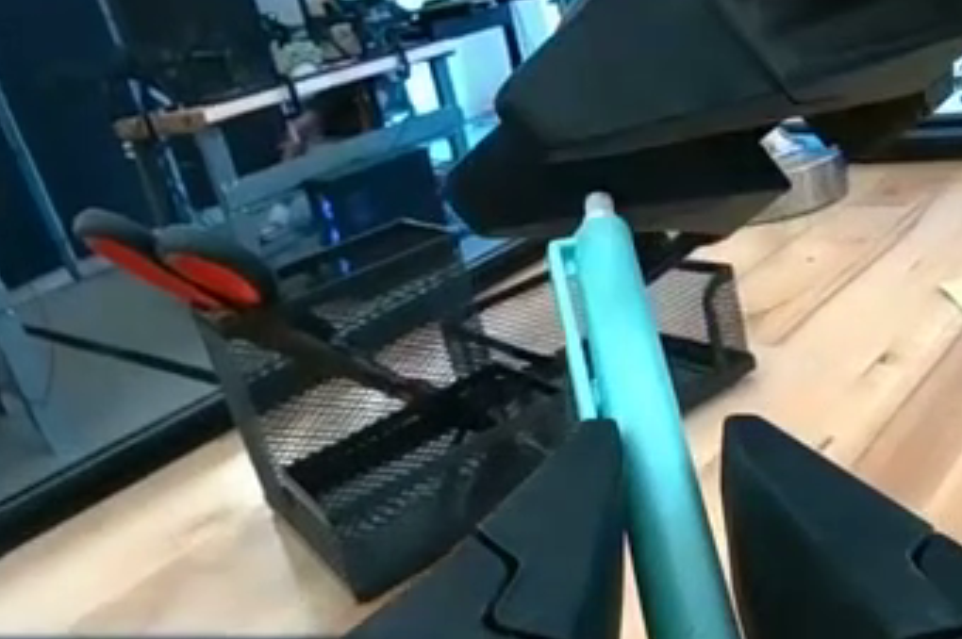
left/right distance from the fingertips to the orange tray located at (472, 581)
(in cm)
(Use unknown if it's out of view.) unknown
Point to the teal pen, then give the depth in cm. (Use unknown if it's out of view.) (640, 434), 10.7 cm
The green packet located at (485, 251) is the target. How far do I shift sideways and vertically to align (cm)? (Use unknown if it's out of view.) unknown
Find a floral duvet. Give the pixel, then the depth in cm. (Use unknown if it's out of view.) unknown
